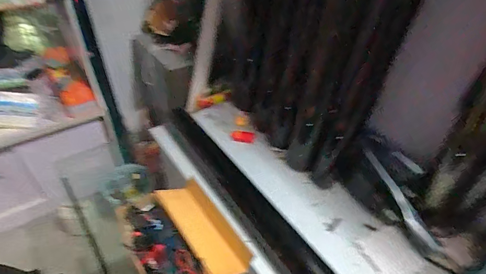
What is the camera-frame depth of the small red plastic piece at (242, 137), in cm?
130.9
